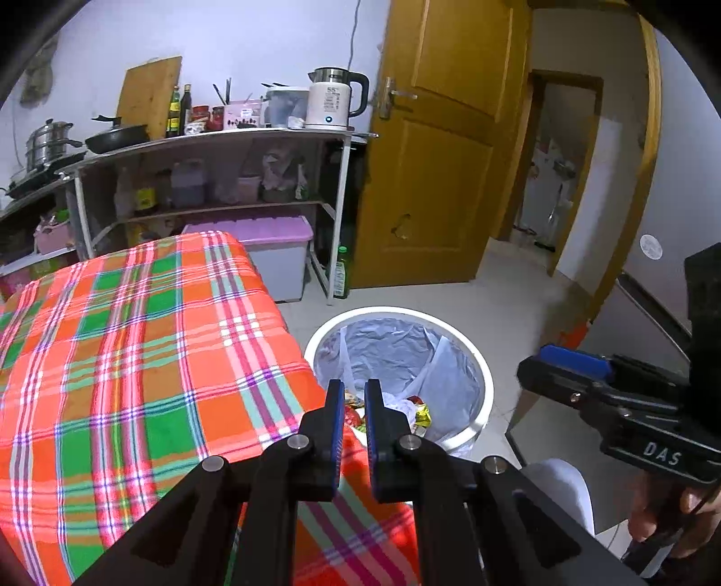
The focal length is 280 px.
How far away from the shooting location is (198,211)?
97.8 centimetres

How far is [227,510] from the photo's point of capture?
0.06 metres

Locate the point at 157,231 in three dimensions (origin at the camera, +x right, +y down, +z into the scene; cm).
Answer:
(-94.2, -39.8, 101.5)

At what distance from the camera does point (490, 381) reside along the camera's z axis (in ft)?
1.07

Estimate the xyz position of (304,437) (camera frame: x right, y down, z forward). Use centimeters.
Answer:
(-1.6, 3.8, 7.9)

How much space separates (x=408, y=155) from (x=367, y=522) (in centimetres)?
120.5

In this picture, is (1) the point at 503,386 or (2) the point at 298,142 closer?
(1) the point at 503,386

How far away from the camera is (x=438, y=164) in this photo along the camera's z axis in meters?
1.08

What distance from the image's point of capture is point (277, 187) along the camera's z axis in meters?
1.08

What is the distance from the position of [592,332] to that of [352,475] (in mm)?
646

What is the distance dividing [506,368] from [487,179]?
0.95 meters

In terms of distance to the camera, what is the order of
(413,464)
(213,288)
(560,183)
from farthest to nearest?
(560,183) > (213,288) > (413,464)

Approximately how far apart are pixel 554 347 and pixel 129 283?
51.9cm

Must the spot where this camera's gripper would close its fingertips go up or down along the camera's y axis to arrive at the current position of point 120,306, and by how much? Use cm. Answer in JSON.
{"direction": "up", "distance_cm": 4.7}

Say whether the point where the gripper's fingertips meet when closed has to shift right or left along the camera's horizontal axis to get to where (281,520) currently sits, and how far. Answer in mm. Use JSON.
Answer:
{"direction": "left", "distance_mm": 17}

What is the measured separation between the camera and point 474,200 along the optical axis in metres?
1.26

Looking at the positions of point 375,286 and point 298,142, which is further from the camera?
point 375,286

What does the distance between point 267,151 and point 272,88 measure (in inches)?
10.82

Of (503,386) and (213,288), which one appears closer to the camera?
(213,288)

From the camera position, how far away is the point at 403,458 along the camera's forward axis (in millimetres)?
74

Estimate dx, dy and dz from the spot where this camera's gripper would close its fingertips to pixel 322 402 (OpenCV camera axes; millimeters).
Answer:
(-30, 41, 101)

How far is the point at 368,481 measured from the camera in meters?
0.18

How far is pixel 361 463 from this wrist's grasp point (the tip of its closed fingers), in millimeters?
96

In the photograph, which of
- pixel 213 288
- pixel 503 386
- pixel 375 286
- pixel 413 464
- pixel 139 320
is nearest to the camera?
pixel 413 464

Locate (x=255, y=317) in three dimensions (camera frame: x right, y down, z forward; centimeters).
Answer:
(-11.5, 0.3, 29.8)

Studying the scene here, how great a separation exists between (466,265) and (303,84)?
1.29 metres

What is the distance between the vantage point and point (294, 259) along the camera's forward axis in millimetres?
1056
